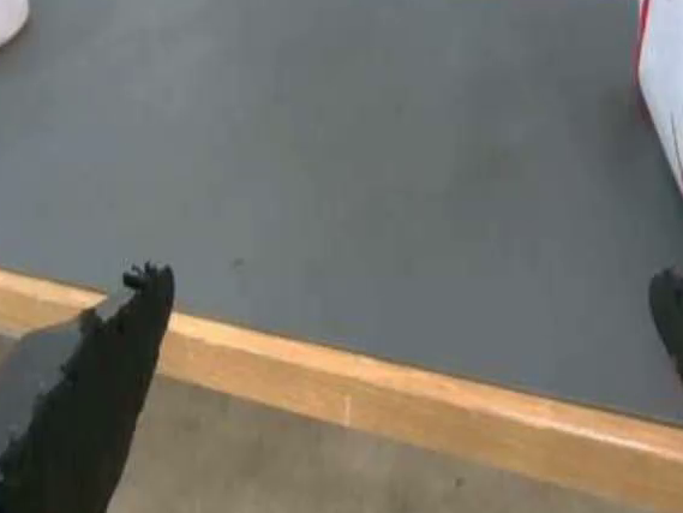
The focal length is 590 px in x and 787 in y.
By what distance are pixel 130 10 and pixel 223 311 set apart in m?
0.346

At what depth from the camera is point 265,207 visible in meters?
0.327

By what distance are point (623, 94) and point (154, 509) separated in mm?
1103

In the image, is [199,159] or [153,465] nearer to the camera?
[199,159]

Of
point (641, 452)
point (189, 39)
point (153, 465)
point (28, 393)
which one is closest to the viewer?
point (28, 393)

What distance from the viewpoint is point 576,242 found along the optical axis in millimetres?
297

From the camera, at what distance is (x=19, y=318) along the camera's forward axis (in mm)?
293

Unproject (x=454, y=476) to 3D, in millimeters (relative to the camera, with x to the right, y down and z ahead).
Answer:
(240, 351, 1221)

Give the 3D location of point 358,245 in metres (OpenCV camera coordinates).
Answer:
(0.009, -0.004, 0.303)

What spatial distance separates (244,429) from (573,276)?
114.3 centimetres

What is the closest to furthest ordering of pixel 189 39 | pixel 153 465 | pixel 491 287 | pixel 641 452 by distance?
pixel 641 452, pixel 491 287, pixel 189 39, pixel 153 465

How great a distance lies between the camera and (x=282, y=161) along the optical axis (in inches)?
14.12

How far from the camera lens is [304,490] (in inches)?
48.19

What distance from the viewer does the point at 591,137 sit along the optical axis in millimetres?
368

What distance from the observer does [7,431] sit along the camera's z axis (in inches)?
3.29

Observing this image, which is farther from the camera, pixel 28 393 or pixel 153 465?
pixel 153 465

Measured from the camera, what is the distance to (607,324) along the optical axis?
25.6cm

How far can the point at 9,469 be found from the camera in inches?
3.11

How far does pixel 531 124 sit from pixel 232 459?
1.051 metres

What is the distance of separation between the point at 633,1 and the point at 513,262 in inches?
13.28

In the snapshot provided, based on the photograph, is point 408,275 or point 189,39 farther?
point 189,39

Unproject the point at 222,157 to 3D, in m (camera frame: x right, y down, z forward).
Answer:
(-0.072, -0.045, 0.363)

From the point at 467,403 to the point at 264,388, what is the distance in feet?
0.292
